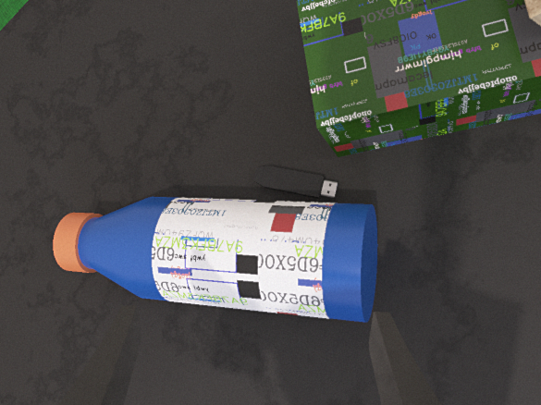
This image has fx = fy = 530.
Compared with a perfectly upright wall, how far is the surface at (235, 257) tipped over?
82 deg.
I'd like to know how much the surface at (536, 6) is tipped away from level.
29 deg.
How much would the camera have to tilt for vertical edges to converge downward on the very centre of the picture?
21 deg.
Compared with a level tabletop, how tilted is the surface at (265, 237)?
13 deg.
